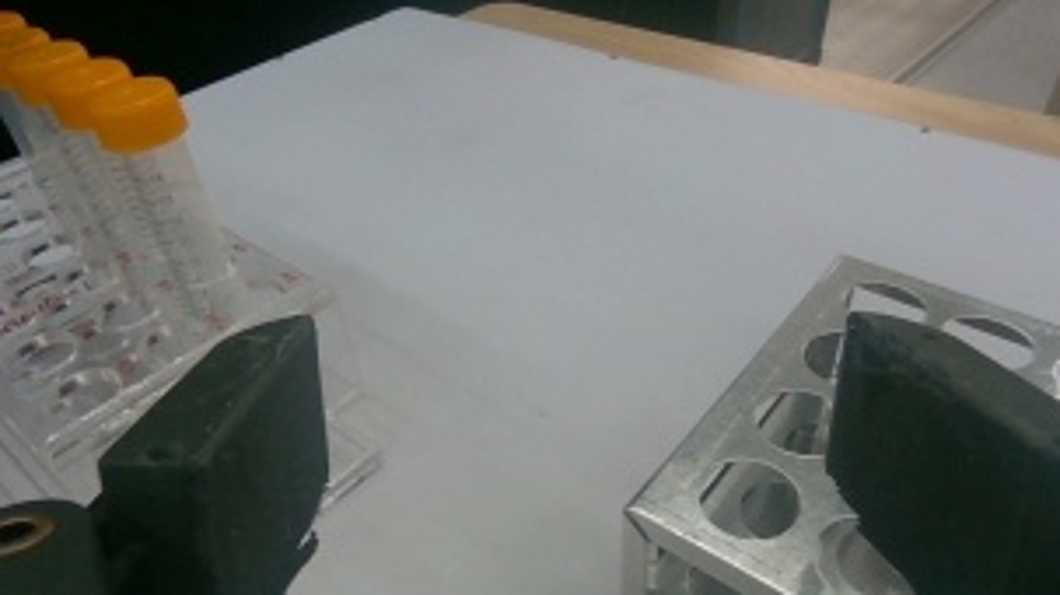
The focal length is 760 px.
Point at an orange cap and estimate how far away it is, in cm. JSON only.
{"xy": [134, 110], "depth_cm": 17.7}
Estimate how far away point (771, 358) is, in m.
0.169
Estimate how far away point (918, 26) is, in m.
2.369
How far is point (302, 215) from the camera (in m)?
0.369
